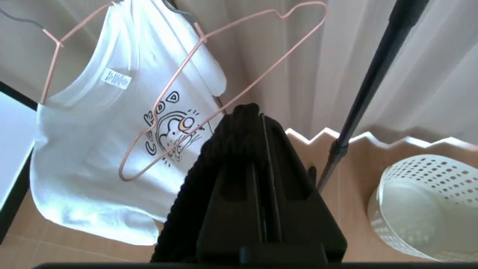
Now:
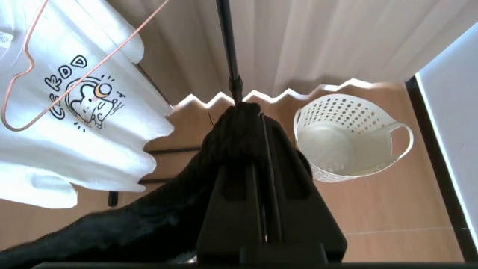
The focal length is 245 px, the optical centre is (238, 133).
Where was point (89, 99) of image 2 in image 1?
[173, 133]
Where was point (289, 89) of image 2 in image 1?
[368, 132]
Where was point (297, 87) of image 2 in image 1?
[379, 133]
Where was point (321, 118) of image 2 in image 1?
[406, 175]
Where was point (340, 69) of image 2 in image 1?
[439, 125]
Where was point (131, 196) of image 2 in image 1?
hidden
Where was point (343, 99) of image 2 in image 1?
[441, 162]
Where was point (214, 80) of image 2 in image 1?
[287, 114]
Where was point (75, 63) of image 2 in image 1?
[169, 99]
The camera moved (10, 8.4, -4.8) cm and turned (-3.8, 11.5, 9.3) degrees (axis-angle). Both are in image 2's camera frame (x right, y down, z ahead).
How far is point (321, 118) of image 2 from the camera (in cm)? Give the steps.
Same point in image 1: (406, 175)
Lens distortion: small
Corrected for the turn = (406, 175) rotated by (3.8, -11.5, -9.3) degrees = (344, 134)
Shift in x = 344 - 321 = 23 px
Pixels from centre = 344 - 238 = 106 px
Depth = (focal length · move right - pixels from centre · move ahead) / shift = (245 · 10 - 106 · (-4.8)) / 23 = (2450 - (-508.8)) / 23 = 2958.8 / 23 = 128.6 cm
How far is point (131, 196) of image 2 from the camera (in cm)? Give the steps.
Same point in image 1: hidden, so can't triangulate
Depth by eye ≈ 131.0 cm
